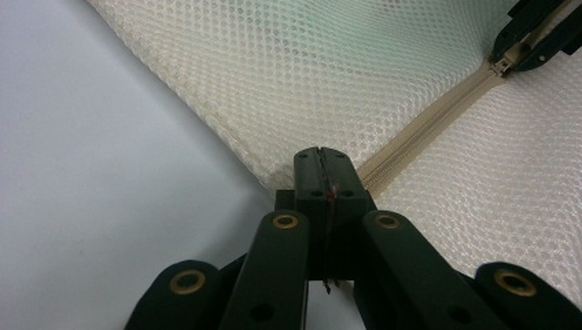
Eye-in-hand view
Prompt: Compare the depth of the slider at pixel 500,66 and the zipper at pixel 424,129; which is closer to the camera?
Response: The zipper

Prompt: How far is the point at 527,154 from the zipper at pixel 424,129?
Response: 5.3 cm

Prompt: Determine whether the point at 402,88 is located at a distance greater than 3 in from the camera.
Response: Yep

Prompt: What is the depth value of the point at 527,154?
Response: 13.7 cm

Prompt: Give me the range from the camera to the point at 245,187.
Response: 11.4 cm

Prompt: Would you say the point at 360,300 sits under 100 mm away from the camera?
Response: Yep

